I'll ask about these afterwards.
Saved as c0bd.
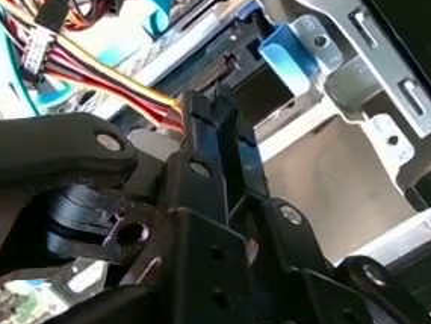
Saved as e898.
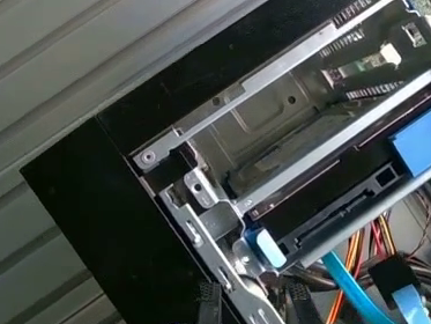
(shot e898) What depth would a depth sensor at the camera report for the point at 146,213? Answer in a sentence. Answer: The z-distance from the camera to the point at 146,213 is 6.8 inches.
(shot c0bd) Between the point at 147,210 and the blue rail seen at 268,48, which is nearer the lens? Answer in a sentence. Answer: Comparing how far the blue rail seen at 268,48 and the point at 147,210 are from the camera, the nearer is the point at 147,210.
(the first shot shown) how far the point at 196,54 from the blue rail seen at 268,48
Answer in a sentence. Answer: The blue rail seen at 268,48 lies at a distance from the point at 196,54 of about 1.0 inches.
